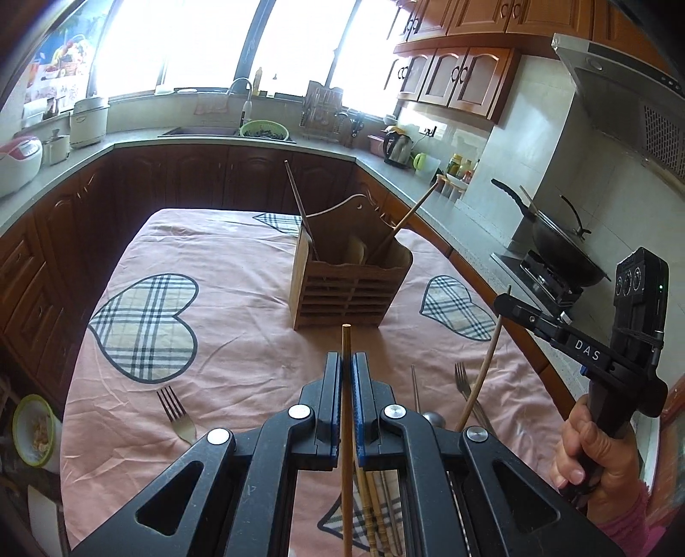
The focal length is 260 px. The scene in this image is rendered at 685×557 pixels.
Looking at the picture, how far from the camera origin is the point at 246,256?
470mm

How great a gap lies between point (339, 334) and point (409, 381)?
126mm

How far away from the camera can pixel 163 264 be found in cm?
38.6

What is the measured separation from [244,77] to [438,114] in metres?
1.371

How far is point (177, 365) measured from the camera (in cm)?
26.5

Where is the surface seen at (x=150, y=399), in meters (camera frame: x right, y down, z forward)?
(-0.221, 0.119, 0.219)

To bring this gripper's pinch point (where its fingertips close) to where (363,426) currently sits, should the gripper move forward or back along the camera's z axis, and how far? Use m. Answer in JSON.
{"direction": "back", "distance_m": 0.063}

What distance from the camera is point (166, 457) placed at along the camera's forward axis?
181 mm

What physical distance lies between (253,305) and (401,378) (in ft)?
0.802

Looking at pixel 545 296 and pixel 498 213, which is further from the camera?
pixel 498 213

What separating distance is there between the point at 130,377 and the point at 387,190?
114.3 centimetres

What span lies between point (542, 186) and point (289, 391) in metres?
1.039

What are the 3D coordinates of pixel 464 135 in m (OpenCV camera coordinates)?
(0.723, -0.971, 1.285)

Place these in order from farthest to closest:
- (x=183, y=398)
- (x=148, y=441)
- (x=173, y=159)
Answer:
(x=173, y=159), (x=183, y=398), (x=148, y=441)

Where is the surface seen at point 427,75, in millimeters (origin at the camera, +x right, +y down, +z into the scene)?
(487, -1310, 1119)

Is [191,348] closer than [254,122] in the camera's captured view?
Yes

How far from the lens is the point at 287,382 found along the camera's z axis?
0.999 ft

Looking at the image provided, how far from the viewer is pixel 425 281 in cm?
58.4

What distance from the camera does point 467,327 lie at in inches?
19.45

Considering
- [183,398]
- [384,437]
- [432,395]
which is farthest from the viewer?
[432,395]

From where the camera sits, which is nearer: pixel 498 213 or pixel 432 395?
pixel 432 395

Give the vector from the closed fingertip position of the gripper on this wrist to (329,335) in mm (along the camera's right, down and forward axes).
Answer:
(-25, 27, 254)

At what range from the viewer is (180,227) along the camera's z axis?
1.553 ft

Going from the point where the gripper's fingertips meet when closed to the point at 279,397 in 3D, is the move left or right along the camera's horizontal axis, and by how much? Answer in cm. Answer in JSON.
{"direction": "left", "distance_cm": 7.8}

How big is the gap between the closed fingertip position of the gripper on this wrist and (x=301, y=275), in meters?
0.219

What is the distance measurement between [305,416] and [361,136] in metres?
2.025

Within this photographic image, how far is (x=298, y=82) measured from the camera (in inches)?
58.87
